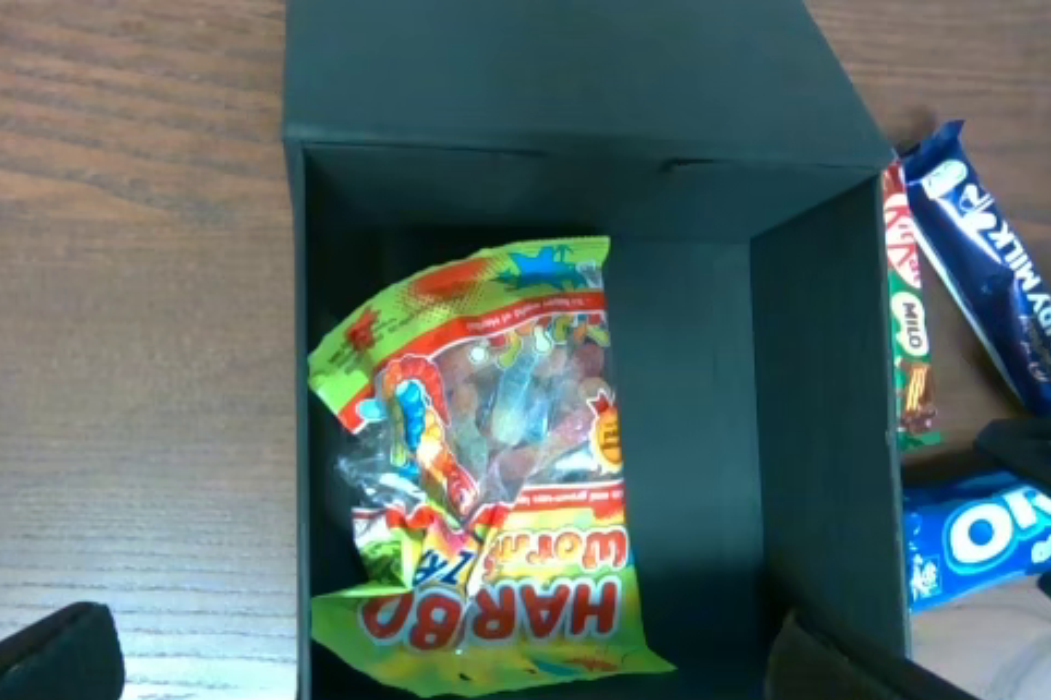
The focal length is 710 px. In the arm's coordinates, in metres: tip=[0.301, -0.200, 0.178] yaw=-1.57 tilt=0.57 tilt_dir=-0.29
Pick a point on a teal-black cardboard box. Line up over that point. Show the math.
Teal-black cardboard box: pixel (648, 121)
Spot straight below the gripper: (353, 525)
Error right in the image ~ 0.088 m
Error up in the image ~ 0.135 m
Image right, in the arm's axes = (cos(yaw), sin(yaw)) = (cos(-1.57), sin(-1.57)) = (0.001, -1.000)
Image up, in the arm's axes = (-sin(yaw), cos(yaw)) = (1.000, 0.001)
Move = error right * image right + error up * image up = 0.088 * (0.001, -1.000) + 0.135 * (1.000, 0.001) = (0.135, -0.088) m
Goal = tip + move = (0.301, -0.200) + (0.135, -0.088) = (0.436, -0.288) m
Distance to move = sqrt(0.135**2 + (-0.088)**2) = 0.161 m
Lined up before the move (within 0.02 m)? 0.161 >= 0.02, so no
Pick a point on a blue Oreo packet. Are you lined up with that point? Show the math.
Blue Oreo packet: pixel (993, 533)
Spot straight below the gripper: (353, 525)
Error right in the image ~ 0.256 m
Error up in the image ~ -0.003 m
Image right, in the arm's axes = (cos(yaw), sin(yaw)) = (cos(-1.57), sin(-1.57)) = (0.001, -1.000)
Image up, in the arm's axes = (-sin(yaw), cos(yaw)) = (1.000, 0.001)
Move = error right * image right + error up * image up = 0.256 * (0.001, -1.000) + (-0.003) * (1.000, 0.001) = (-0.003, -0.256) m
Goal = tip + move = (0.301, -0.200) + (-0.003, -0.256) = (0.298, -0.456) m
Distance to move = sqrt((-0.003)**2 + (-0.256)**2) = 0.256 m
Lined up (within 0.02 m)? 0.256 >= 0.02, so no
